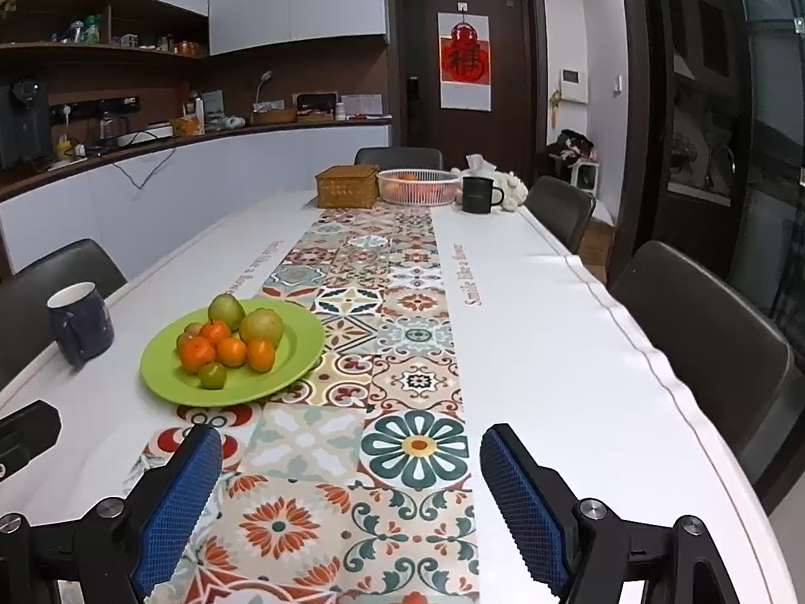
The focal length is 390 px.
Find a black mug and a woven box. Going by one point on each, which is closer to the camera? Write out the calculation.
Black mug: at (78, 315), depth ≈ 41.9 cm
Woven box: at (343, 186), depth ≈ 105.6 cm
Depths: 41.9 < 105.6
Closer to the camera: black mug
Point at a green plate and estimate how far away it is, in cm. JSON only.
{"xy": [301, 347], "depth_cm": 43.9}
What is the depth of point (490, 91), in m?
2.116
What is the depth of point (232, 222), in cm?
101.8
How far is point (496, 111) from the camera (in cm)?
217.3
